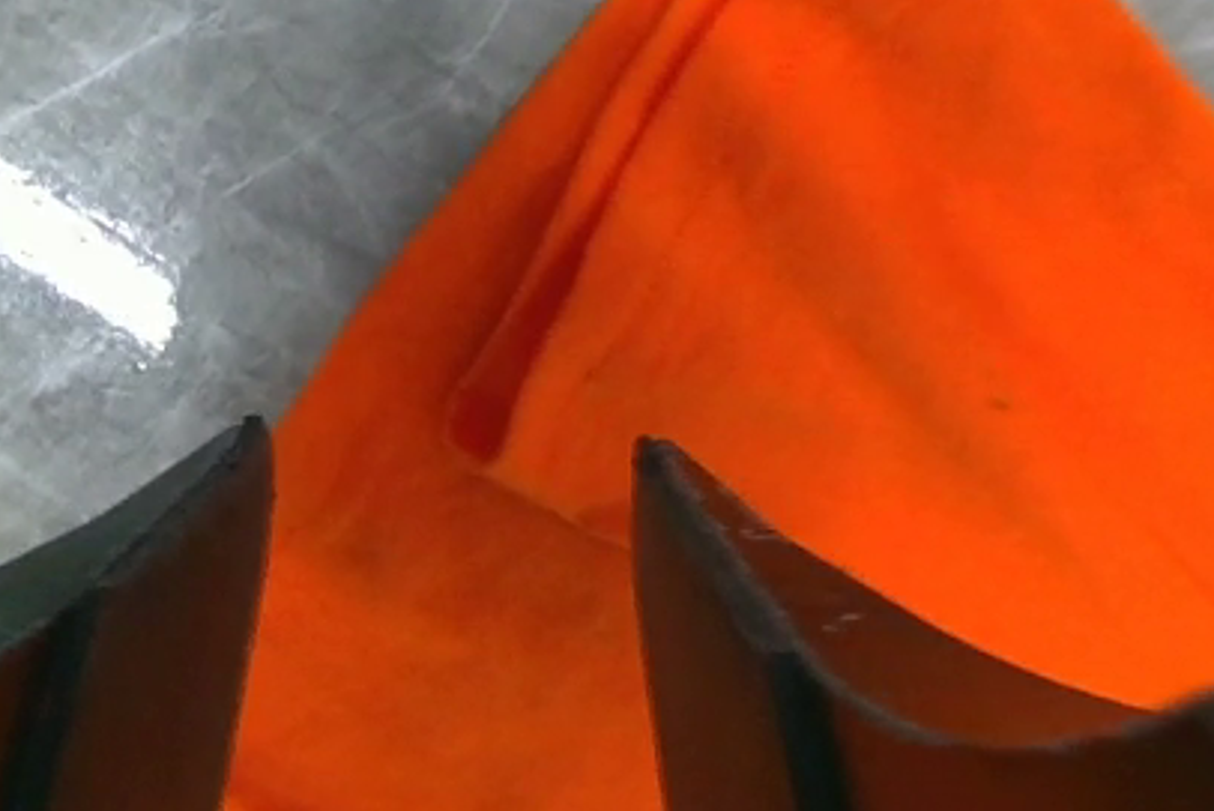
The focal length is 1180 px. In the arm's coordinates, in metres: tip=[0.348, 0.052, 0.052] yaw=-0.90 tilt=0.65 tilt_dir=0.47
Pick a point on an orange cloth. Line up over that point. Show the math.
Orange cloth: pixel (862, 210)
Going straight down, the gripper lands at: (421, 372)
Gap right in the image ~ 0.070 m
Gap up in the image ~ 0.026 m
Image right, in the arm's axes = (cos(yaw), sin(yaw)) = (cos(-0.90), sin(-0.90)) = (0.622, -0.783)
Image up, in the arm's axes = (-sin(yaw), cos(yaw)) = (0.783, 0.622)
Move = gap right * image right + gap up * image up = 0.070 * (0.622, -0.783) + 0.026 * (0.783, 0.622) = (0.064, -0.039) m
Target = tip + move = (0.348, 0.052) + (0.064, -0.039) = (0.412, 0.013) m
Length of the move = sqrt(0.064**2 + (-0.039)**2) = 0.075 m
Lined up already (within 0.02 m)? 0.075 >= 0.02, so no
